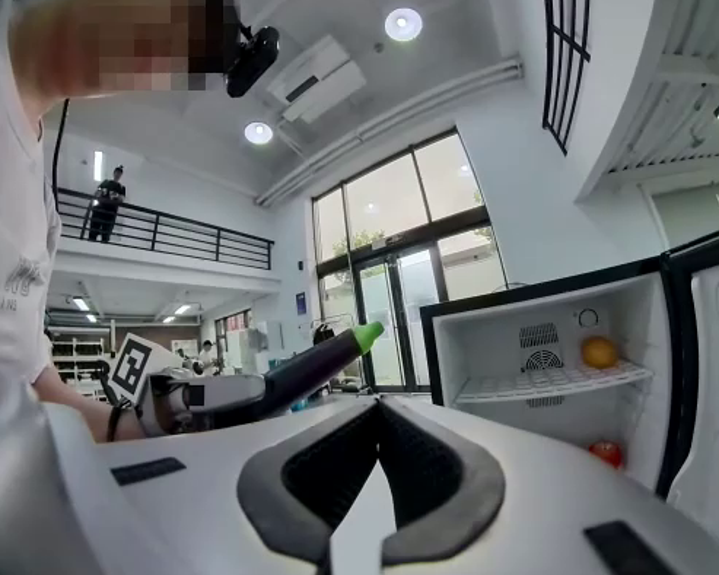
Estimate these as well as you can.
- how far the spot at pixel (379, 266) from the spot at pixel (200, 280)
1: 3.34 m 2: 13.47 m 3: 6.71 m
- 1
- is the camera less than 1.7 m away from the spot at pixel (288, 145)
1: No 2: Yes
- 1
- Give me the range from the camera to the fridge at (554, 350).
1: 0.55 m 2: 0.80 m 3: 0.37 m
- 3
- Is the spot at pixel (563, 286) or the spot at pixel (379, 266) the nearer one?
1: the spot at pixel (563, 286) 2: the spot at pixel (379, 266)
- 1
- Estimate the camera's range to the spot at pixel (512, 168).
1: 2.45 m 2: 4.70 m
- 1
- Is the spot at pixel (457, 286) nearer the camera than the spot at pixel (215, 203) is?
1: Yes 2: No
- 1
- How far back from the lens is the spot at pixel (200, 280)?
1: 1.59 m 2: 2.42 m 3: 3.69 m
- 3
